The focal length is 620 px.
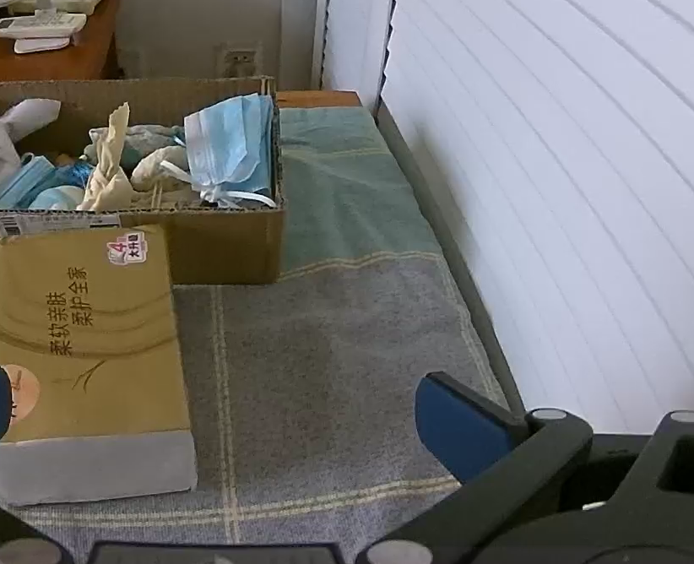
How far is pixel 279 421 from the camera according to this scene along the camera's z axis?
1.035 feet

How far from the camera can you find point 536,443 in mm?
86

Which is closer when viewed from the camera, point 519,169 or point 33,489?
point 33,489

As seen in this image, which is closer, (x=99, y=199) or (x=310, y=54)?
(x=99, y=199)

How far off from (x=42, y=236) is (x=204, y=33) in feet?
2.65

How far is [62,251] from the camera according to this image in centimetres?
29.8

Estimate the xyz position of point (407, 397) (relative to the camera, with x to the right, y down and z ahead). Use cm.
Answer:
(3.3, 6.1, 33.4)

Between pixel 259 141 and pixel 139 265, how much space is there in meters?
0.10

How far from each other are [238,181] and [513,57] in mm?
174

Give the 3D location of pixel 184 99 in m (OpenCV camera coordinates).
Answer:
(-0.112, -0.128, 0.419)

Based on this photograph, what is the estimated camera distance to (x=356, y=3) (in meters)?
0.77

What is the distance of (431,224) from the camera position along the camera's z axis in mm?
456

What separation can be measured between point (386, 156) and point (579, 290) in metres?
0.24

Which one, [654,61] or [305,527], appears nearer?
[654,61]

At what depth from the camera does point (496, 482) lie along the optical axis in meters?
0.08

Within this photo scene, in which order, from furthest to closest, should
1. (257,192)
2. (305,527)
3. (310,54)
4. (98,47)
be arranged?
(310,54) > (98,47) > (257,192) > (305,527)

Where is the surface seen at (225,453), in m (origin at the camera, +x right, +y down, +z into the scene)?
(-0.057, 0.085, 0.300)

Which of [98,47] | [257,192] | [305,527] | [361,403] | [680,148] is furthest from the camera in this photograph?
[98,47]

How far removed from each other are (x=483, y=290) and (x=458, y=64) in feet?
0.50

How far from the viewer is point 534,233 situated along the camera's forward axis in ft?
1.11

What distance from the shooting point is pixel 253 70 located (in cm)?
107.5

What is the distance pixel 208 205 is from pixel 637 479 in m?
0.32

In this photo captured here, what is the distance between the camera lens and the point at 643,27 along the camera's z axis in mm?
225
